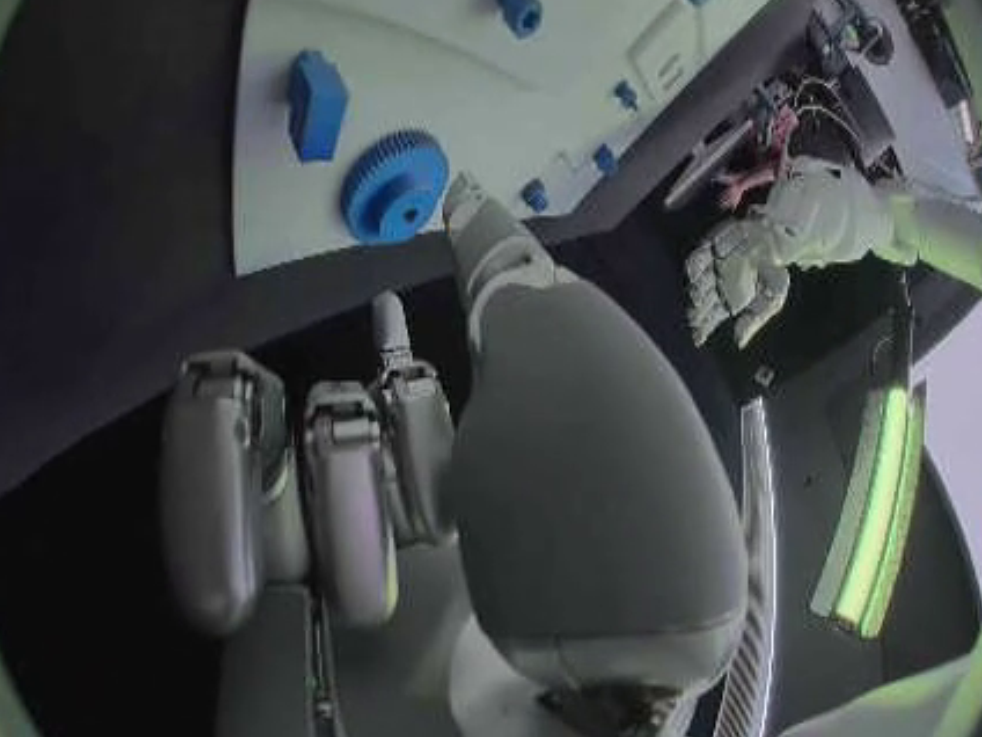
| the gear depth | 14cm |
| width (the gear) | 6cm |
